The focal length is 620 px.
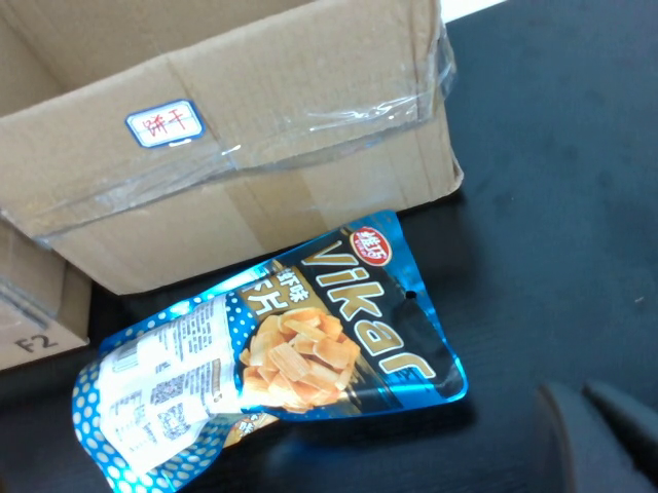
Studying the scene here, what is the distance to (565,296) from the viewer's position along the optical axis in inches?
15.40

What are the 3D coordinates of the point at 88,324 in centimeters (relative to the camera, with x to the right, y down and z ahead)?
(-17.9, 4.8, 47.4)

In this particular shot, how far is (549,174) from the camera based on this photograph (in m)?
0.445

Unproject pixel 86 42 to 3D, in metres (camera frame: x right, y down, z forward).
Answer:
(-0.186, -0.169, 0.488)

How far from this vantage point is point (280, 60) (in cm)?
32.7

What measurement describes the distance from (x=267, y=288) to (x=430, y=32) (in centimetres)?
18.8

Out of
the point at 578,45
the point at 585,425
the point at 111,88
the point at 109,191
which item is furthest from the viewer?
the point at 578,45

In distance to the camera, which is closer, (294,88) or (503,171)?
(294,88)

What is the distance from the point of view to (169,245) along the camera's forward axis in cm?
44.6

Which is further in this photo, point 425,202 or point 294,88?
point 425,202

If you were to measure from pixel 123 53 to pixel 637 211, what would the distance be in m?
0.399

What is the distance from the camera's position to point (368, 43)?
327 mm

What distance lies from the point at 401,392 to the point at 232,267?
0.604 ft

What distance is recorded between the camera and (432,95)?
362 mm

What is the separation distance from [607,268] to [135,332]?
12.68 inches

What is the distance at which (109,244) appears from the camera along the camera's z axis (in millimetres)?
433

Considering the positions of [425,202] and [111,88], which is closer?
[111,88]

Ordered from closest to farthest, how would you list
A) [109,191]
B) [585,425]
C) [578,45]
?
1. [585,425]
2. [109,191]
3. [578,45]

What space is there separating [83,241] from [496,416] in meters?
0.289

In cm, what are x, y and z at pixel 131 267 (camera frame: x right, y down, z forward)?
(-14.4, 0.5, 46.0)

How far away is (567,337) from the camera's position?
0.376m

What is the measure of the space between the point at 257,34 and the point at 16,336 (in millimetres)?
267

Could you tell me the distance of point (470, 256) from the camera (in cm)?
42.5
